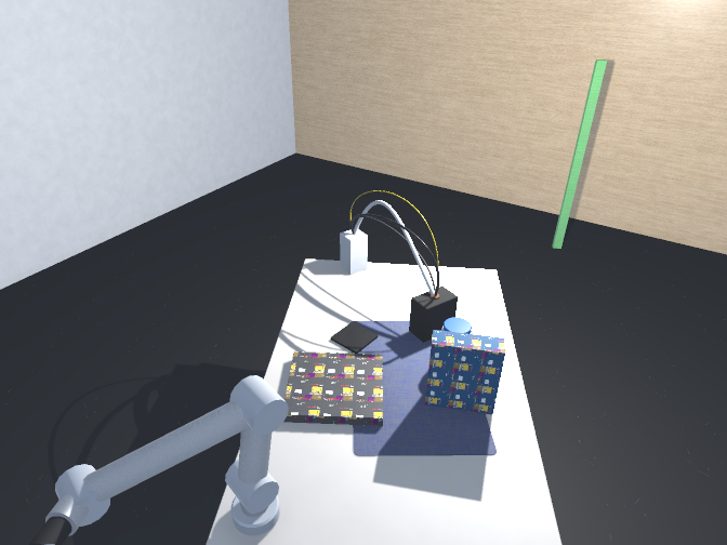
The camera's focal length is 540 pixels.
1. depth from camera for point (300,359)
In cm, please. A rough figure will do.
149 centimetres.
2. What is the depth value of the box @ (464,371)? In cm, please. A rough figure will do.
131 centimetres.
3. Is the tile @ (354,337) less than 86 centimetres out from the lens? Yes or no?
No.
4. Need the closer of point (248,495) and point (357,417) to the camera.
Point (248,495).
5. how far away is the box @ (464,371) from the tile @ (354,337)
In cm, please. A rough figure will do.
40 centimetres.
